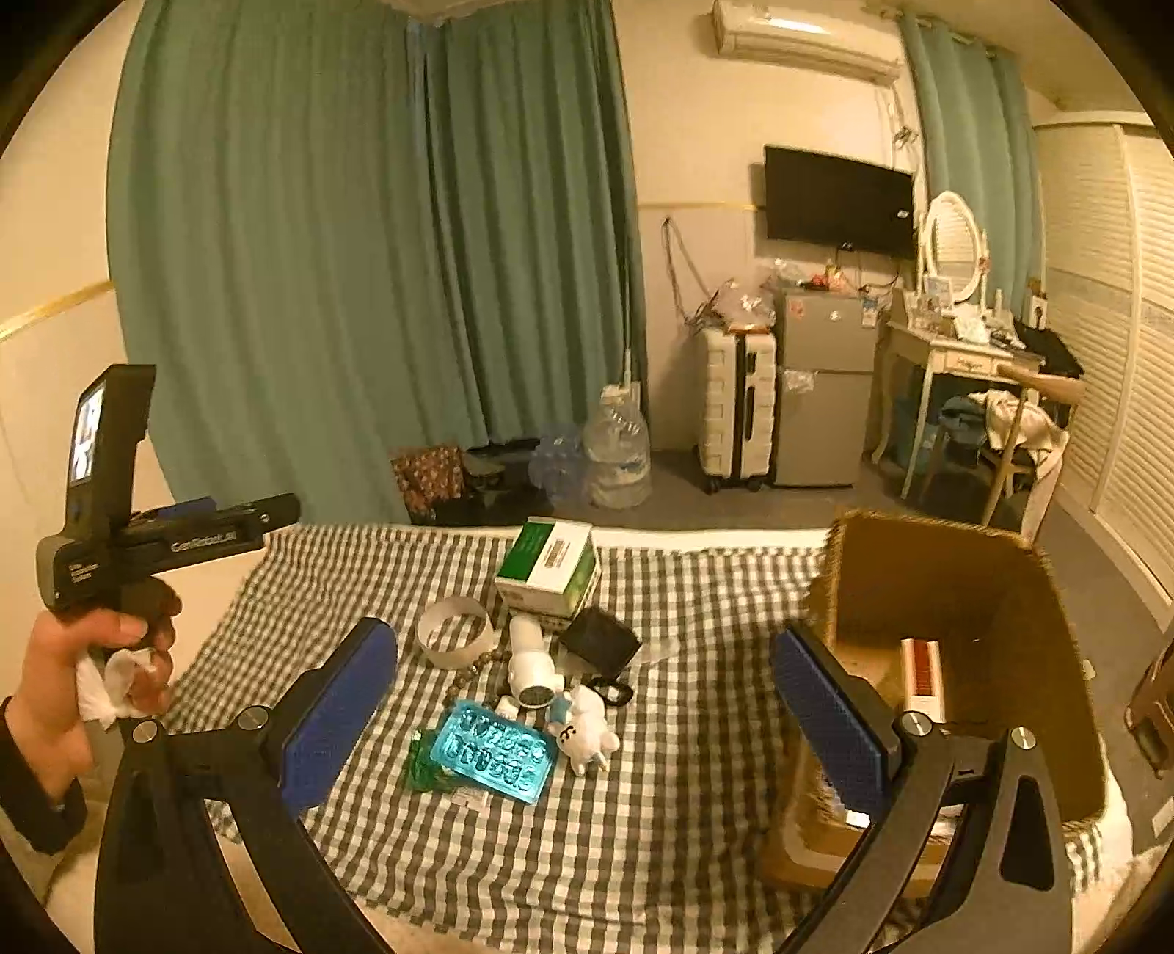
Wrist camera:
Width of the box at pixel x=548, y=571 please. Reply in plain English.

Maybe 93 millimeters.

